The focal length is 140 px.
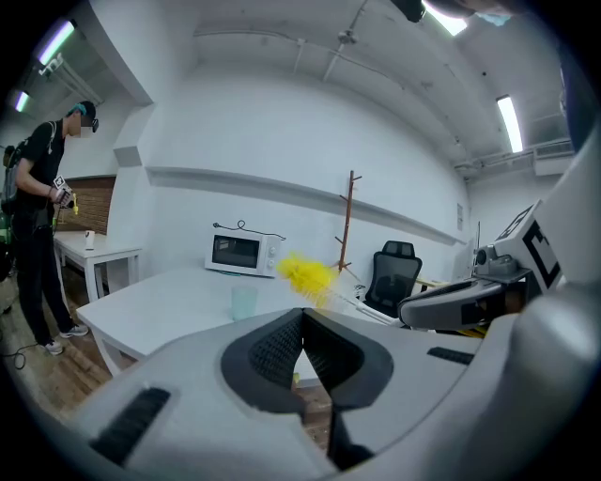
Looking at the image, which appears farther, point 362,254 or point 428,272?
point 428,272

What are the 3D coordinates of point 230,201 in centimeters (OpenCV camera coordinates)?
(-62.4, -34.1, 116.3)

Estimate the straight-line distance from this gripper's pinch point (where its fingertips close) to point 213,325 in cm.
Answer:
36.5

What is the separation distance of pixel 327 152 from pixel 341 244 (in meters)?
0.918

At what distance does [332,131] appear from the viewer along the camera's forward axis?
1230mm

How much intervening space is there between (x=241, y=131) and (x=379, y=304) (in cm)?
218.0

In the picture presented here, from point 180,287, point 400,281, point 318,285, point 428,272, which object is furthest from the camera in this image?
point 428,272

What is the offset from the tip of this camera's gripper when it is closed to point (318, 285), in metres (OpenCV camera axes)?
(0.014, 0.003, 0.062)

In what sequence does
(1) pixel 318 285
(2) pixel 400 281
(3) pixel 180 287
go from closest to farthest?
(1) pixel 318 285 → (3) pixel 180 287 → (2) pixel 400 281

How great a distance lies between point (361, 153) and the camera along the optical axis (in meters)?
1.308

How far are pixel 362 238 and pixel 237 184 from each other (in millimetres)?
1359

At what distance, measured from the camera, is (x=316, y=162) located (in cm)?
119.8

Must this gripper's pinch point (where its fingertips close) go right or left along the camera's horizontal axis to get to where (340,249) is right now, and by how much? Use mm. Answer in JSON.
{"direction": "right", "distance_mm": 393}

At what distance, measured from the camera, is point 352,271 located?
1442 millimetres

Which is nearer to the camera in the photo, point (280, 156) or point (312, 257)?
point (280, 156)

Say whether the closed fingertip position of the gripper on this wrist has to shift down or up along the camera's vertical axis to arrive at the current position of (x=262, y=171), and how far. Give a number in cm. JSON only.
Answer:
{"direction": "up", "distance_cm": 62.2}

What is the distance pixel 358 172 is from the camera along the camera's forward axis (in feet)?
4.266

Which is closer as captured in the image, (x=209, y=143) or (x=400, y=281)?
(x=209, y=143)

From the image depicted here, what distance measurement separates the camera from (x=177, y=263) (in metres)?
1.045

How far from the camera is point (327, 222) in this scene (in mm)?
1373

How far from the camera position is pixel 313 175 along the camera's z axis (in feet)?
3.912

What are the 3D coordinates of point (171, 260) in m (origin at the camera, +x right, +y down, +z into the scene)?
(-1.189, 0.192, 1.030)

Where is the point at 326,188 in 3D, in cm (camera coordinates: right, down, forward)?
(22.8, -46.3, 122.2)

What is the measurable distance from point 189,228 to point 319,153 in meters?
1.376

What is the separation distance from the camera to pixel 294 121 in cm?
113.7

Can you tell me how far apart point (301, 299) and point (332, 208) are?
1.032m

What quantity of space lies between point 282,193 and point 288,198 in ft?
0.246
